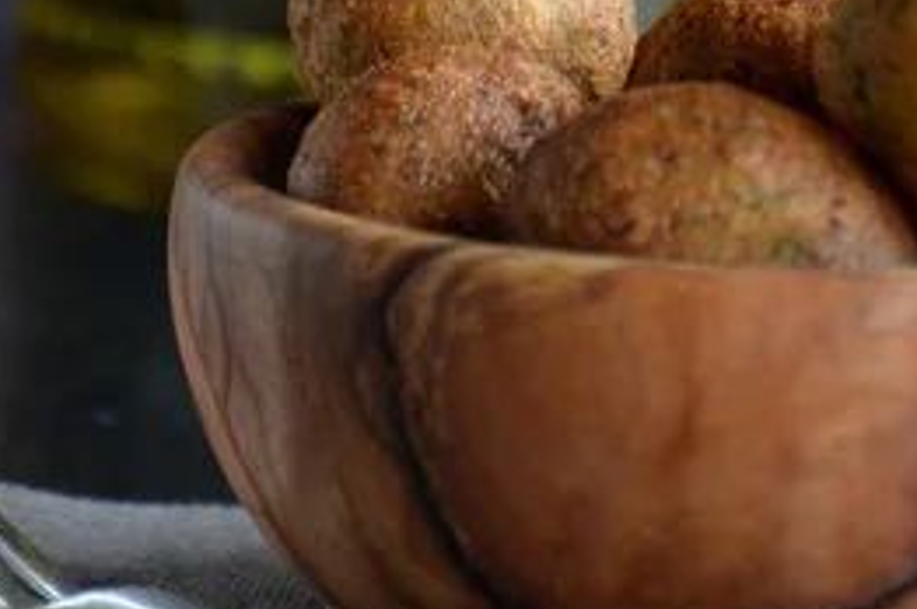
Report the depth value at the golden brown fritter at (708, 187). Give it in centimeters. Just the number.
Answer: 47.9
